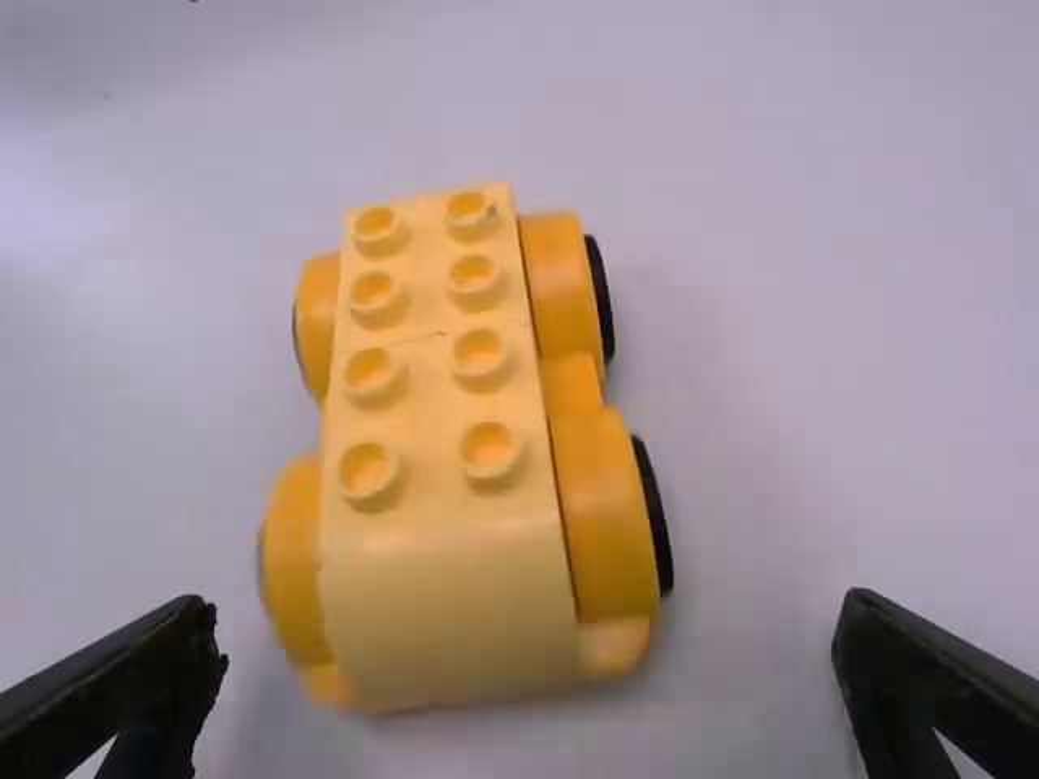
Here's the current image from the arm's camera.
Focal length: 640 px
Can you tell me if the dark wheel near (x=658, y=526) is right or left of the light yellow block near (x=445, y=575) in this shot? right
Does the light yellow block near (x=445, y=575) span less than 7 centimetres in width? Answer yes or no. yes
